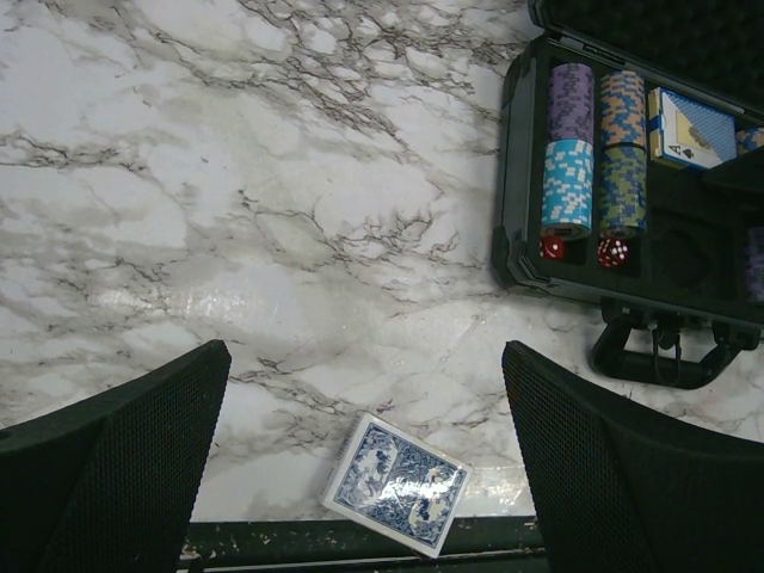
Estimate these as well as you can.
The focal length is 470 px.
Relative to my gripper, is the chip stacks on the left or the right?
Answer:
right
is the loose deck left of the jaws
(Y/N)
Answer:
N
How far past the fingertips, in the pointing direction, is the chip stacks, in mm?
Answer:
227 mm
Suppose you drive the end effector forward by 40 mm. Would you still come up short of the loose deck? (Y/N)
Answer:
N
